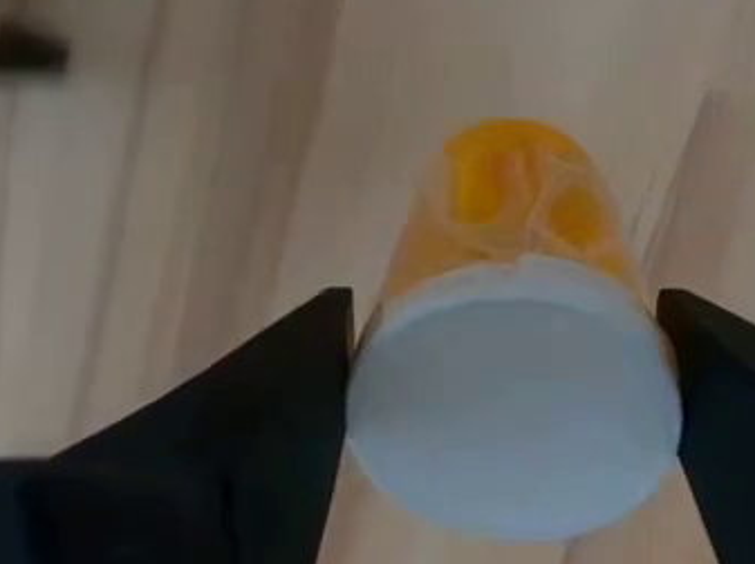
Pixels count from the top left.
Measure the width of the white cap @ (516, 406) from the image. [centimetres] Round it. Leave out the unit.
4
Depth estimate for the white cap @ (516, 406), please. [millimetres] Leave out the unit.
94
